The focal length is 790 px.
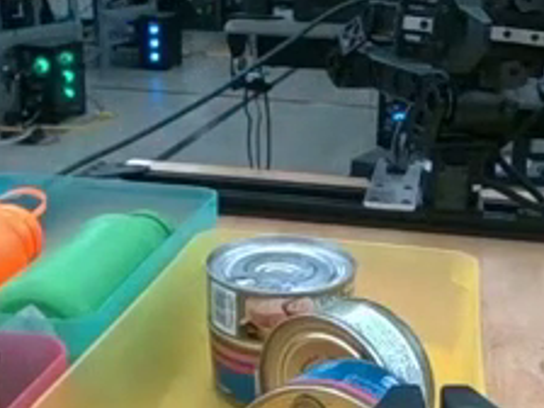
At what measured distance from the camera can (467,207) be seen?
744 mm

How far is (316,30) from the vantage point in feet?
4.023

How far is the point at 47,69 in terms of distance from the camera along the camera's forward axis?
4.514m

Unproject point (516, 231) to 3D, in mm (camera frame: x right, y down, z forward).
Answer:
(228, 26, 714)

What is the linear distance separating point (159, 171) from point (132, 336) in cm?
47.3

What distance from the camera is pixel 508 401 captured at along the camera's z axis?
442 millimetres

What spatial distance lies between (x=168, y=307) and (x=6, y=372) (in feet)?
0.331

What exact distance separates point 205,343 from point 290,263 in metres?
0.100

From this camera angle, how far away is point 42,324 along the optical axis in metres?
0.415

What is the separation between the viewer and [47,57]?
14.772 ft

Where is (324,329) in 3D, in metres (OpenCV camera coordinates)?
(0.024, 0.057, 0.351)

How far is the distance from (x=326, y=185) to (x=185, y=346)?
1.228 ft

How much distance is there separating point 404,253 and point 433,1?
20.1 cm

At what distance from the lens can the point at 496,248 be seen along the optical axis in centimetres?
68.5

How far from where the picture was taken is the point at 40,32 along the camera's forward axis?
14.735 feet

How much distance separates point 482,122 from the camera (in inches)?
27.36

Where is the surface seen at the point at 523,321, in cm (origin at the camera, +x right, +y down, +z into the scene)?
(18.1, 8.4, 54.4)
